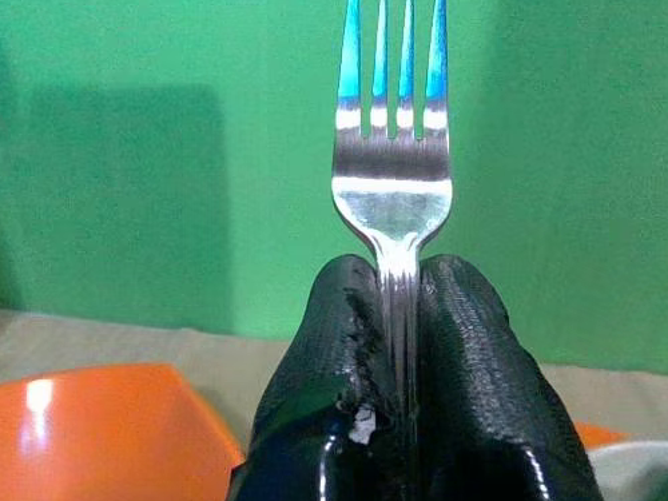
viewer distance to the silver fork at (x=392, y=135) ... 0.119 m
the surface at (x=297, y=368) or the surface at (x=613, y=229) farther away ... The surface at (x=613, y=229)
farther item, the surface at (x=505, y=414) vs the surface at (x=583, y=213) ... The surface at (x=583, y=213)
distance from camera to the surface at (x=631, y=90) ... 0.272 m
